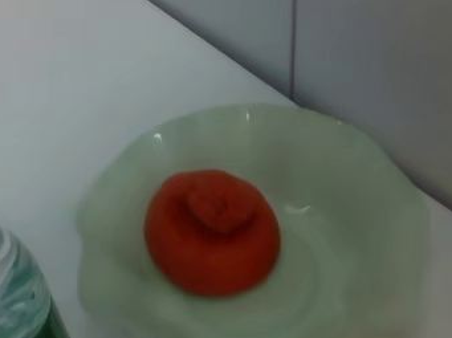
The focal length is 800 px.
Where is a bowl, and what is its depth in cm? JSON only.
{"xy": [355, 265], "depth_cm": 53.1}
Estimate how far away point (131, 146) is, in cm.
55.2
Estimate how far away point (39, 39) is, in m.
0.711
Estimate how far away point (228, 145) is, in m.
0.561
